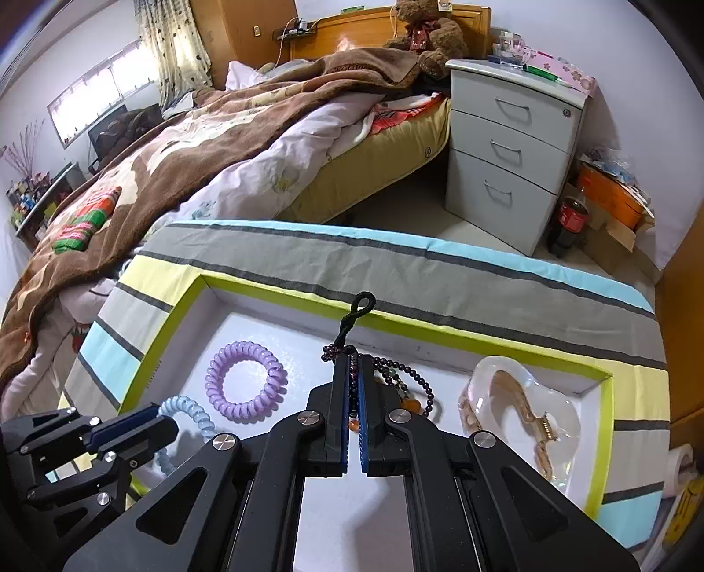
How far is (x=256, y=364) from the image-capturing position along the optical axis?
16.4cm

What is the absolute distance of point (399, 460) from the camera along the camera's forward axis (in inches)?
2.51

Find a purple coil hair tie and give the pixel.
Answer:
(246, 380)

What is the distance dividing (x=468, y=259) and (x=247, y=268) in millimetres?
177

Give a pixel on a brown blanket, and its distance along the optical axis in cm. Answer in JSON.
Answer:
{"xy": [220, 123], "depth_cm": 77.3}

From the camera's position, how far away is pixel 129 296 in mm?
227

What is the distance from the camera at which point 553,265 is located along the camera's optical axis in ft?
0.58

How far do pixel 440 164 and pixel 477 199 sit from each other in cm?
20.7

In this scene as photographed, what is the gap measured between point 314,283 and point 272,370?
72 mm

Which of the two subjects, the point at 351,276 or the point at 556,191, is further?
the point at 556,191

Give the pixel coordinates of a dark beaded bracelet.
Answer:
[393,377]

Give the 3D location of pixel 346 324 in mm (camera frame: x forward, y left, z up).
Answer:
(132, 2, -14)

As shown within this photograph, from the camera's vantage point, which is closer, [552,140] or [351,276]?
[351,276]

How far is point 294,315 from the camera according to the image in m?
0.17

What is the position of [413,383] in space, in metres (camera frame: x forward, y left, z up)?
(0.144, -0.036, -0.049)

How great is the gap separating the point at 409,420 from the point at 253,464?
0.158 feet

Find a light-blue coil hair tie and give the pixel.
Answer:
(188,411)

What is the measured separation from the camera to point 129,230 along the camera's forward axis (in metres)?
0.40

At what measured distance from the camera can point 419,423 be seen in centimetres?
7.3

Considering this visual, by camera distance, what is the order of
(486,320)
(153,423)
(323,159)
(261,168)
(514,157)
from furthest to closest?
1. (514,157)
2. (323,159)
3. (261,168)
4. (486,320)
5. (153,423)

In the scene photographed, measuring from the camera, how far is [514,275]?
0.18m
